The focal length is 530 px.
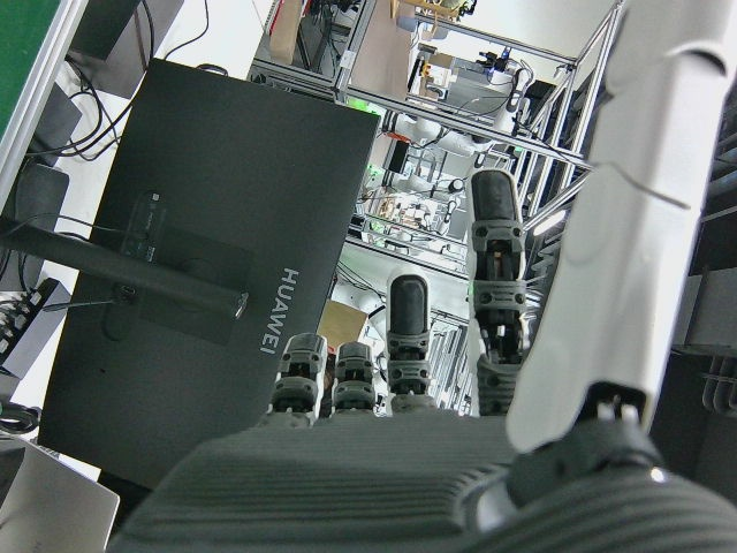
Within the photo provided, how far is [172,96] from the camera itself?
0.683 meters

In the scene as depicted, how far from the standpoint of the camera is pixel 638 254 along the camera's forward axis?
0.242ft

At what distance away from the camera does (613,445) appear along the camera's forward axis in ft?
0.223

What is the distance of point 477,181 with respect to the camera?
0.707 feet

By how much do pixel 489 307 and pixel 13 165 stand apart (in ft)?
0.886

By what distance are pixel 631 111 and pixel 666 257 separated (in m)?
0.022

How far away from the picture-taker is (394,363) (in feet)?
0.725

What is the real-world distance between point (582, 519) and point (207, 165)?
0.670 metres

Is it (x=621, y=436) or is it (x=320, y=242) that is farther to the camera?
(x=320, y=242)

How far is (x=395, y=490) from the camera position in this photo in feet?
0.249

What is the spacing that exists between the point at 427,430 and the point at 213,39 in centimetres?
109.5

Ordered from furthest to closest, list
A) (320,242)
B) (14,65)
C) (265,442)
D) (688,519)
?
(320,242), (14,65), (265,442), (688,519)

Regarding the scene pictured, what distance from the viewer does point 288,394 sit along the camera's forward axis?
190mm

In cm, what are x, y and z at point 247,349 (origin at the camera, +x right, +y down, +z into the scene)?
(-14.9, 8.4, 64.7)

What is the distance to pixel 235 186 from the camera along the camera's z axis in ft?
2.171

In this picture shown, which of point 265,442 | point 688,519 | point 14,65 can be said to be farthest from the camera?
point 14,65

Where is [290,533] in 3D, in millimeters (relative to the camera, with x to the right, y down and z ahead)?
(-11, 34, 71)

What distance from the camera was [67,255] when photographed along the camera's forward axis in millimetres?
576

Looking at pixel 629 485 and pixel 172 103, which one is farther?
pixel 172 103

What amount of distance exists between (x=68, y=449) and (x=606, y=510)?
769mm

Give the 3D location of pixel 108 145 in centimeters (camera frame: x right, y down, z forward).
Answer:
(-38.6, -19.9, 78.8)

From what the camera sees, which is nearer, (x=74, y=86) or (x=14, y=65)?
(x=14, y=65)
